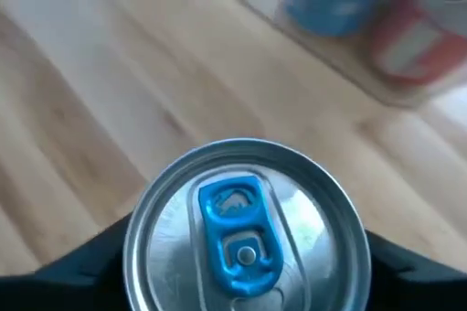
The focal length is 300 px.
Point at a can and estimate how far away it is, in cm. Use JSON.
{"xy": [247, 255], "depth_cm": 6.7}
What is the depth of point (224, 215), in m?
0.071
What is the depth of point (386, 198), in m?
0.197
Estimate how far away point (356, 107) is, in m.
0.214
